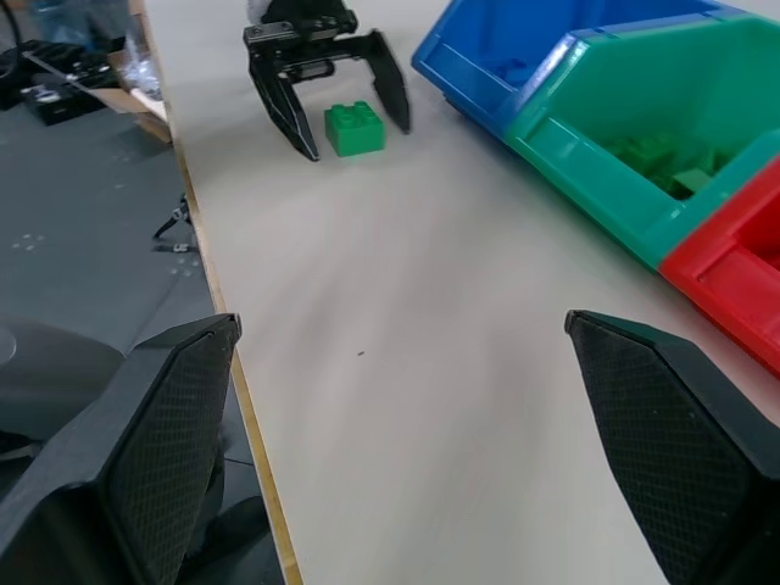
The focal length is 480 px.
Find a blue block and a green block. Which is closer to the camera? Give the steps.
Blue block: at (489, 54), depth ≈ 36.0 cm
Green block: at (354, 127), depth ≈ 30.3 cm
Depths: 30.3 < 36.0
Closer: green block
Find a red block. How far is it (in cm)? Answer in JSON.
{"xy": [724, 267], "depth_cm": 19.8}
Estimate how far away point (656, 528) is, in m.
0.07
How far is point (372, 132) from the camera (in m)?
0.31
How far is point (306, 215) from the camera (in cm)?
27.7
